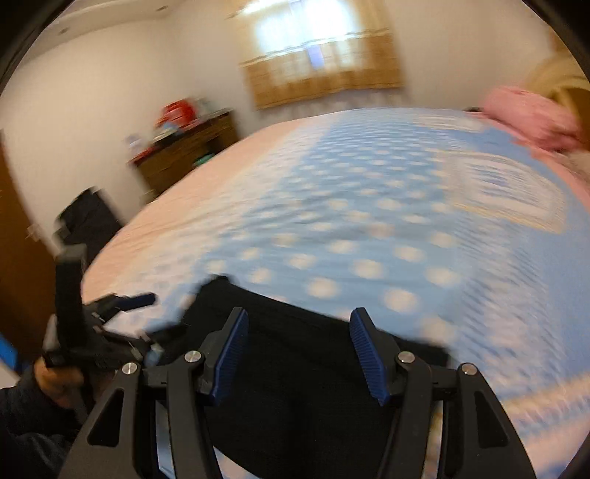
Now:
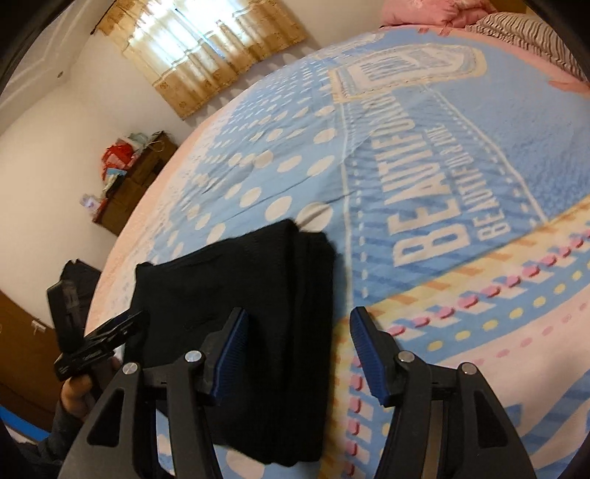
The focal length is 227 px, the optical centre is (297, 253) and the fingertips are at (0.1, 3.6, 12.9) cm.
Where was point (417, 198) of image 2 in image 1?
[508, 348]
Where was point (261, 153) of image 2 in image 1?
[377, 221]
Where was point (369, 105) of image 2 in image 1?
[481, 227]
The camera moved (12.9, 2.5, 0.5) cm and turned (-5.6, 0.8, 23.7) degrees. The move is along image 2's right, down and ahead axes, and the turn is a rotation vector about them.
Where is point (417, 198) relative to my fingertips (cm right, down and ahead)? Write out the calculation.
In image 1: (508, 348)
Lens distortion: too large to triangulate
Depth by eye ≈ 12.6 cm
Right of the camera ≈ 7.6 cm
Down from the camera ≈ -3.5 cm
Offset = (right, down, depth) - fingertips = (7.6, -3.5, 12.6) - (0.1, 3.6, 12.9) = (7.5, -7.1, -0.3) cm
If I closed now, would that point be between the fingertips? no
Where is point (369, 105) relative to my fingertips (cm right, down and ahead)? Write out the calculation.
In image 1: (481, 227)
Lens distortion: too large to triangulate
Depth by eye ≈ 23.5 cm
Right of the camera ≈ 9.3 cm
Down from the camera ≈ -19.0 cm
Offset = (right, down, depth) - fingertips = (9.3, -19.0, 23.5) - (0.1, 3.6, 12.9) = (9.2, -22.6, 10.6) cm
If I closed now, would that point be between the fingertips? no
